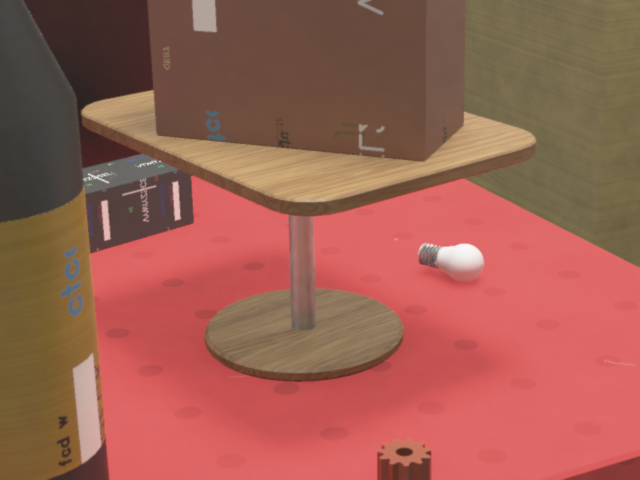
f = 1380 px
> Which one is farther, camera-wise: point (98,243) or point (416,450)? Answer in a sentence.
It's point (98,243).
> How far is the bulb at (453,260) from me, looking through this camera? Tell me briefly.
32 in.
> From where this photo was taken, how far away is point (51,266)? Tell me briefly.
Maybe 21 in.
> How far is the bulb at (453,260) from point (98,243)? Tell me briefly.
roughly 9 in
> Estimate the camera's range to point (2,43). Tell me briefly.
20 in, roughly.
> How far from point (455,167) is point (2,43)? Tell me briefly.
Best guess: 9 in.
